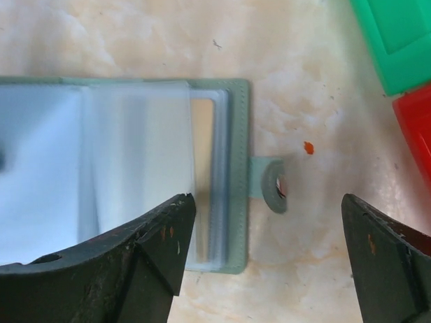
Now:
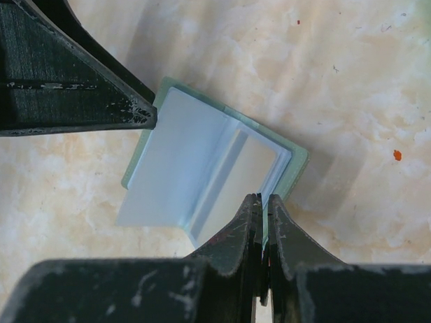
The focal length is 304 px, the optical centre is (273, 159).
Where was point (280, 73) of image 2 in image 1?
[145, 57]
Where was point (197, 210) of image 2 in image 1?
hidden
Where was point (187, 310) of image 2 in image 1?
on the gripper
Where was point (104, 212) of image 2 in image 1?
out of view
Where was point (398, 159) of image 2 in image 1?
[310, 153]
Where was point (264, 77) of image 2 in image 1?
[125, 66]
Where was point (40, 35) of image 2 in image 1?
out of view
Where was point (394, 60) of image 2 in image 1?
[288, 27]
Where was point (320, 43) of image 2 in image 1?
[192, 12]
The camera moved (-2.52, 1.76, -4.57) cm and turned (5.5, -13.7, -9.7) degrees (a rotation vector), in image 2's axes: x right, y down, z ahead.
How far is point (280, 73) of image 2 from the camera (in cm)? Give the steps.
Same point in image 1: (145, 57)
Lens distortion: small
Without the rotation = (145, 57) rotated by (-5.5, 13.7, 9.7) degrees = (241, 81)
Shift in x = 241 - 280 = -39 px
Pixels from centre = 241 - 273 = -32 px
Depth = (focal length * move right - pixels from centre * move ahead) / shift = (304 * (-2.52) - (-32) * (-4.57)) / (-39) = (-766.08 - 146.24) / (-39) = -912.32 / (-39) = 23.4 cm
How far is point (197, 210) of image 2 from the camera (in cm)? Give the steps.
Same point in image 1: hidden, so can't triangulate
Estimated depth ≈ 24.2 cm
